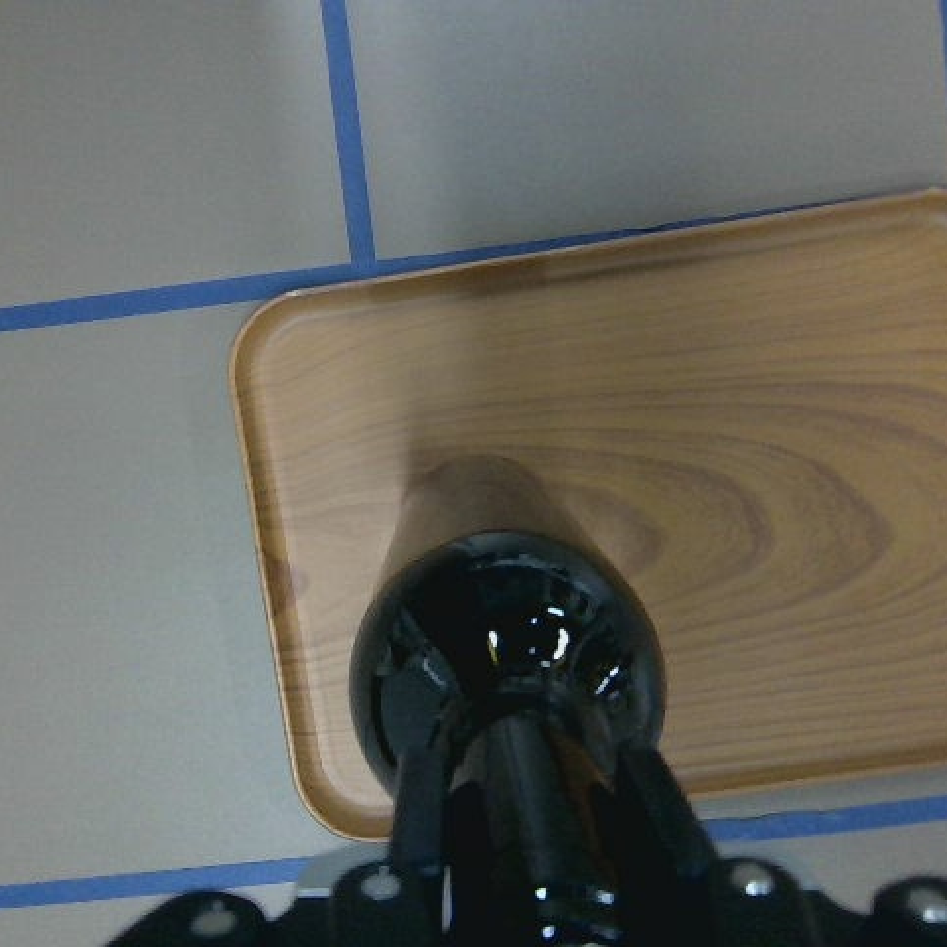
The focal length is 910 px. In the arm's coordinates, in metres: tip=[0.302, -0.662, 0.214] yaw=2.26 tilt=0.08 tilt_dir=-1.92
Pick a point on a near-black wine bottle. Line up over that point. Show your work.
Near-black wine bottle: at (506, 640)
Going straight down, the gripper lands at: (531, 804)
Error right in the image ≈ -0.004 m
Error up in the image ≈ 0.023 m
Image right, in the arm's axes = (cos(yaw), sin(yaw)) = (cos(2.26), sin(2.26)) = (-0.636, 0.772)
Image up, in the arm's axes = (-sin(yaw), cos(yaw)) = (-0.772, -0.636)
Move = error right × image right + error up × image up = -0.004 × (-0.636, 0.772) + 0.023 × (-0.772, -0.636) = (-0.015, -0.018) m
New position = tip + move = (0.302, -0.662) + (-0.015, -0.018) = (0.287, -0.680) m
Length of the move = √((-0.015)² + (-0.018)²) = 0.023 m
Lined up to begin with (within 0.02 m)? 0.023 ≥ 0.02, so no
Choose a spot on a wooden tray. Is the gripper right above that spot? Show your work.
Wooden tray: at (811, 454)
Going straight down, the gripper lands at: (531, 804)
Error right in the image ≈ 0.120 m
Error up in the image ≈ 0.057 m
Image right, in the arm's axes = (cos(yaw), sin(yaw)) = (cos(2.26), sin(2.26)) = (-0.636, 0.772)
Image up, in the arm's axes = (-sin(yaw), cos(yaw)) = (-0.772, -0.636)
Move = error right × image right + error up × image up = 0.120 × (-0.636, 0.772) + 0.057 × (-0.772, -0.636) = (-0.120, 0.056) m
New position = tip + move = (0.302, -0.662) + (-0.120, 0.056) = (0.182, -0.606) m
Length of the move = √((-0.120)² + 0.056²) = 0.132 m
Lined up (within 0.02 m)? 0.132 ≥ 0.02, so no
